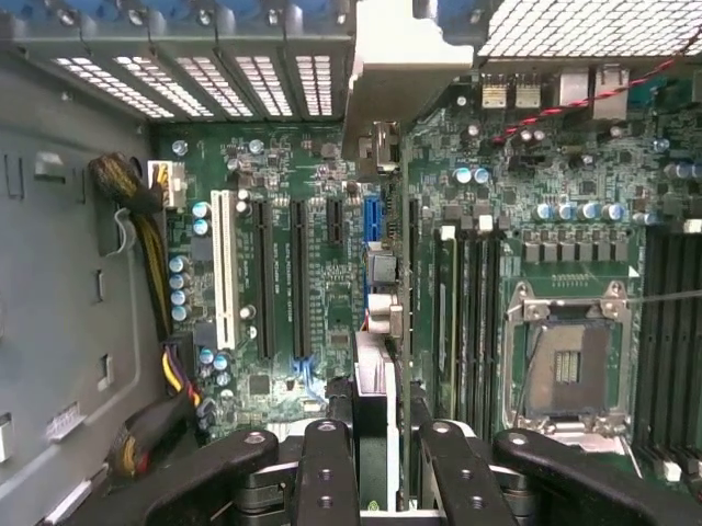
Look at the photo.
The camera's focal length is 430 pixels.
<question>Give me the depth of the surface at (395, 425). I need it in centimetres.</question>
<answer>11.9 cm.</answer>
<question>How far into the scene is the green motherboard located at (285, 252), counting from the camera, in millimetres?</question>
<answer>245 mm.</answer>
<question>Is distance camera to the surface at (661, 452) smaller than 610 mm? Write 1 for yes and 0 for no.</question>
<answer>1</answer>
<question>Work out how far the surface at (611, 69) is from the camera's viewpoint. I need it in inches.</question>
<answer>8.2 in.</answer>
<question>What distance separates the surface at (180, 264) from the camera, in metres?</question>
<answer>0.236 m.</answer>
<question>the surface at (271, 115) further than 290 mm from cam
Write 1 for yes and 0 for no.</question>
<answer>0</answer>
